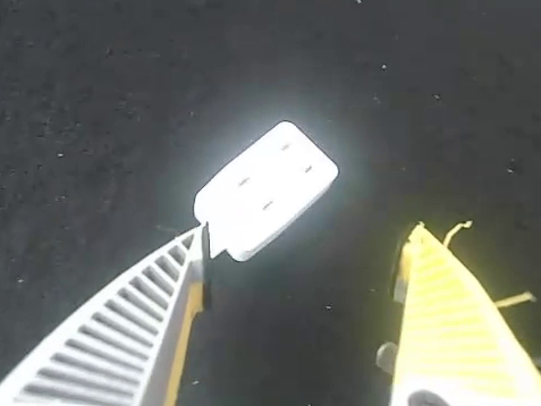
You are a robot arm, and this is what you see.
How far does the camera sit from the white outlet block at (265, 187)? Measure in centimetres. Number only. 18.2
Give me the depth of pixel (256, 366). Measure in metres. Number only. 0.180
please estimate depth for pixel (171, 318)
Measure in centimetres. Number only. 9.9
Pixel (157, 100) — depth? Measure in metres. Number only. 0.214
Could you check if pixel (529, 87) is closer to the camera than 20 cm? nope
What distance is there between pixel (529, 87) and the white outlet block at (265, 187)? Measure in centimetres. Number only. 15.7
